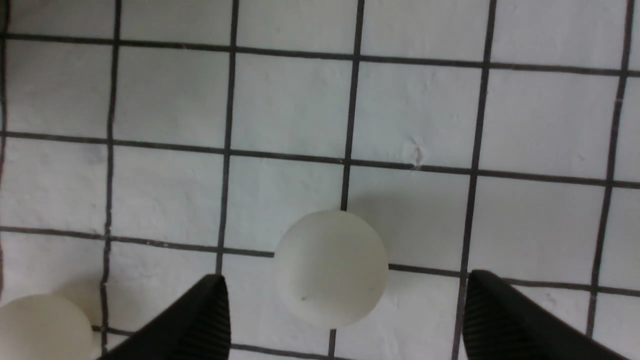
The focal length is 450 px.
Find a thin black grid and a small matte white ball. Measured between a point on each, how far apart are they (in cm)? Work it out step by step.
Thin black grid: at (612, 164), depth ≈ 16.0 cm
Small matte white ball: at (332, 260), depth ≈ 16.9 cm
Difference across the image ≈ 10.4 cm
Depth difference = 16.9 - 16.0 = 0.9 cm
Distance = √(difference across the image² + depth difference²) = √(10.4² + 0.9²) = 10.4 cm
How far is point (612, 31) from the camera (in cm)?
15.6
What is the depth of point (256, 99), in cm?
16.9
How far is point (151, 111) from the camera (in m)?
0.173
